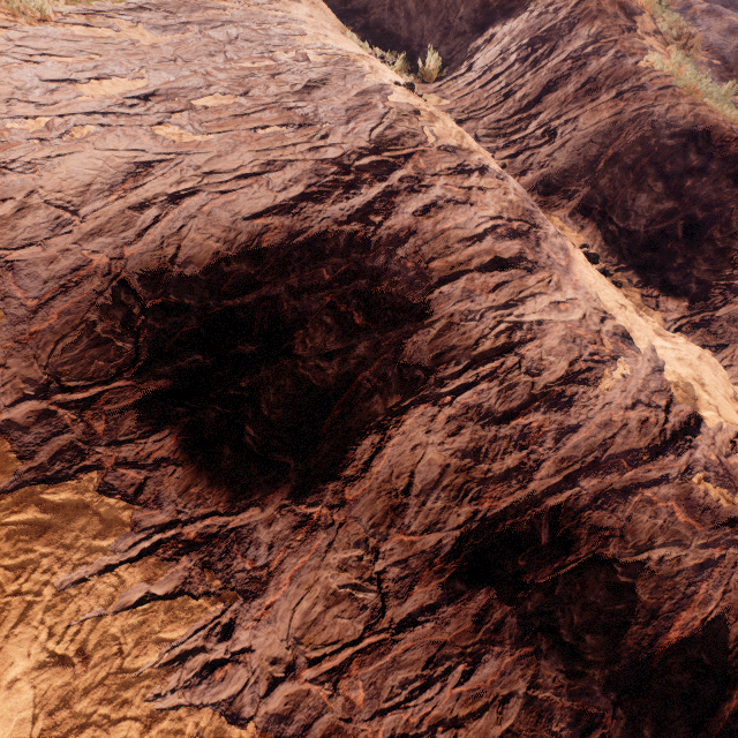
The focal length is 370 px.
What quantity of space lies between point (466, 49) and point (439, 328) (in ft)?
29.8

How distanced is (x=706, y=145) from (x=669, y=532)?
7330 millimetres

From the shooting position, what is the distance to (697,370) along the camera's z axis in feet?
11.7

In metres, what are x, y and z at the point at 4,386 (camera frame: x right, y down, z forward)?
(-2.92, 0.14, 2.96)

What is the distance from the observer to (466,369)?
3373mm

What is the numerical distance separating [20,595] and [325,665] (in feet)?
7.42

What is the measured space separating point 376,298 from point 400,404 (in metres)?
1.04

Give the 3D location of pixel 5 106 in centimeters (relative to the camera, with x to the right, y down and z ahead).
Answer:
(-379, -273, 384)

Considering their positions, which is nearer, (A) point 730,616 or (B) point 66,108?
(A) point 730,616

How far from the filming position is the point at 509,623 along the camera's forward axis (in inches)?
115

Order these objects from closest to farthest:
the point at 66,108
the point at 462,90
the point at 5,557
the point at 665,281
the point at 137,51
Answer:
the point at 5,557
the point at 66,108
the point at 137,51
the point at 665,281
the point at 462,90

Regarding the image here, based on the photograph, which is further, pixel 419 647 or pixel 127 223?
pixel 127 223

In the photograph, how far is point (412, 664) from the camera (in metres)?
2.92

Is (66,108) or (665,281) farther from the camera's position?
(665,281)

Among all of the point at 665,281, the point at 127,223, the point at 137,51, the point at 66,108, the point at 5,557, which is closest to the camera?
the point at 5,557

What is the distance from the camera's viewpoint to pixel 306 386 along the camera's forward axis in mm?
3537

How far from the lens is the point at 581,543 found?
290 centimetres

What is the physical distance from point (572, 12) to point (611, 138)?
3627mm

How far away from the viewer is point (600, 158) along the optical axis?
21.5 feet

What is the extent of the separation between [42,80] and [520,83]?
318 inches

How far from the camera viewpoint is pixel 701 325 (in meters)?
5.91

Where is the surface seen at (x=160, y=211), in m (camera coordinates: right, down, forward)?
(-2.01, -1.52, 3.56)

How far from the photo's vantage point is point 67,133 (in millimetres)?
3828
